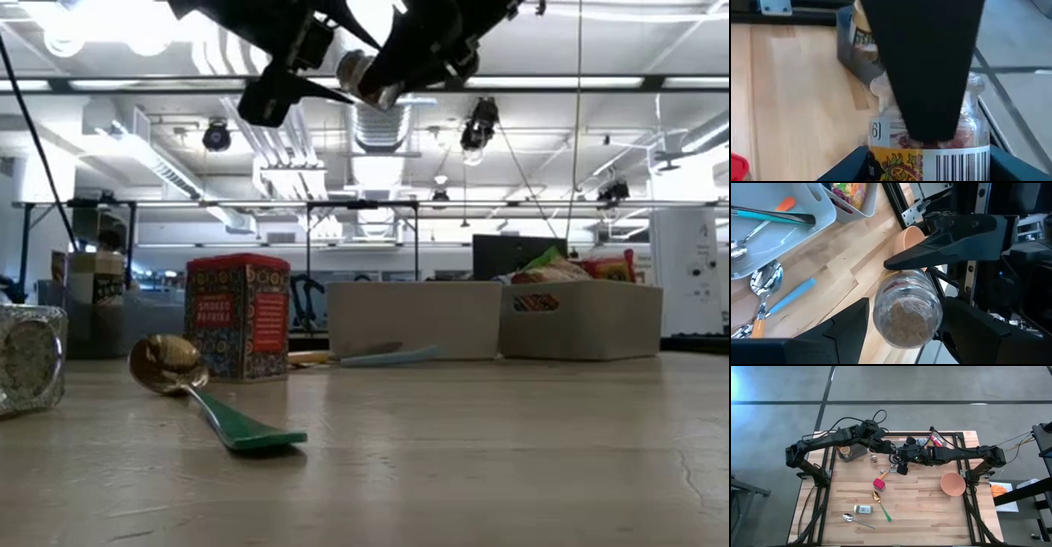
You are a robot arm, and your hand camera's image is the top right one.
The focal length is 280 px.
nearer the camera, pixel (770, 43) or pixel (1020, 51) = pixel (770, 43)
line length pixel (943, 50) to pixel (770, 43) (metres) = 0.478
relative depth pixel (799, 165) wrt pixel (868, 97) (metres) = -0.105
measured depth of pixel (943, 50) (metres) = 0.065
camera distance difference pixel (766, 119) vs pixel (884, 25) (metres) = 0.323
